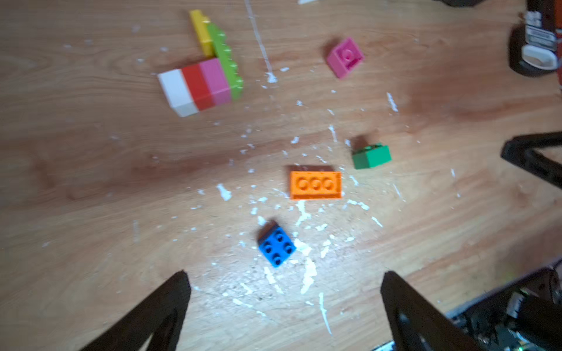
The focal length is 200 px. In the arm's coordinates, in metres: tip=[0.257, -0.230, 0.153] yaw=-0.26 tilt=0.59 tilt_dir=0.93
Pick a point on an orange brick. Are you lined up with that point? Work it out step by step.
Orange brick: at (315, 185)
Spot straight below the gripper: (255, 225)
Error right in the image: about 0.071 m
Error up in the image: about 0.045 m
Image right, in the arm's axes = (cos(yaw), sin(yaw)) = (cos(-0.26), sin(-0.26)) = (0.966, -0.257)
Image up, in the arm's axes = (-sin(yaw), cos(yaw)) = (0.257, 0.966)
Move = error right * image right + error up * image up = 0.071 * (0.966, -0.257) + 0.045 * (0.257, 0.966) = (0.080, 0.025) m
Goal = tip + move = (0.257, -0.230) + (0.080, 0.025) = (0.337, -0.205) m
Length of the move = sqrt(0.080^2 + 0.025^2) = 0.084 m
Lined up (within 0.02 m)? 0.084 >= 0.02, so no
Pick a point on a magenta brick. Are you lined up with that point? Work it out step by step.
Magenta brick: at (344, 58)
Spot straight below the gripper: (255, 225)
Error right in the image: about 0.105 m
Error up in the image: about 0.190 m
Image right, in the arm's axes = (cos(yaw), sin(yaw)) = (cos(-0.26), sin(-0.26)) = (0.966, -0.257)
Image up, in the arm's axes = (-sin(yaw), cos(yaw)) = (0.257, 0.966)
Move = error right * image right + error up * image up = 0.105 * (0.966, -0.257) + 0.190 * (0.257, 0.966) = (0.150, 0.157) m
Goal = tip + move = (0.257, -0.230) + (0.150, 0.157) = (0.407, -0.073) m
Length of the move = sqrt(0.150^2 + 0.157^2) = 0.217 m
Lined up (within 0.02 m)? 0.217 >= 0.02, so no
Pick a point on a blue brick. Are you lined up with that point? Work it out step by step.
Blue brick: at (276, 247)
Spot straight below the gripper: (255, 225)
Error right in the image: about 0.022 m
Error up in the image: about -0.019 m
Image right, in the arm's axes = (cos(yaw), sin(yaw)) = (cos(-0.26), sin(-0.26)) = (0.966, -0.257)
Image up, in the arm's axes = (-sin(yaw), cos(yaw)) = (0.257, 0.966)
Move = error right * image right + error up * image up = 0.022 * (0.966, -0.257) + (-0.019) * (0.257, 0.966) = (0.016, -0.024) m
Goal = tip + move = (0.257, -0.230) + (0.016, -0.024) = (0.273, -0.254) m
Length of the move = sqrt(0.016^2 + (-0.024)^2) = 0.029 m
Lined up (within 0.02 m)? 0.029 >= 0.02, so no
